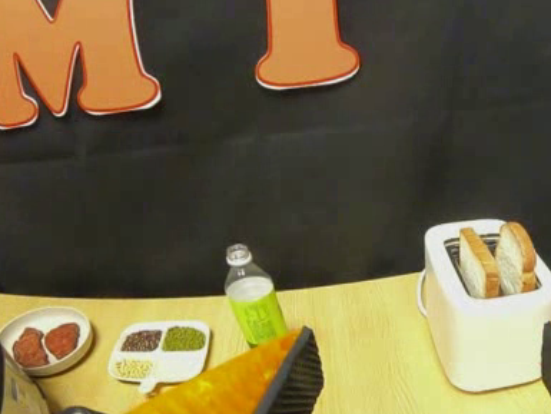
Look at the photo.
Query: Work out how far point (378, 214) is from the camera's viewpoint. Measure in centimeters. Just the number.
Result: 78.6
Query: Work out how far point (431, 0) is from the camera's viewpoint. Measure in centimeters. Just the number.
Result: 61.6
Query: Work out how far point (470, 201) is from the camera's viewpoint. Measure in centimeters. Just the number.
Result: 75.1
Query: Work out how far point (415, 146) is from the camera's viewpoint. Measure in centimeters. Just the number.
Result: 72.5
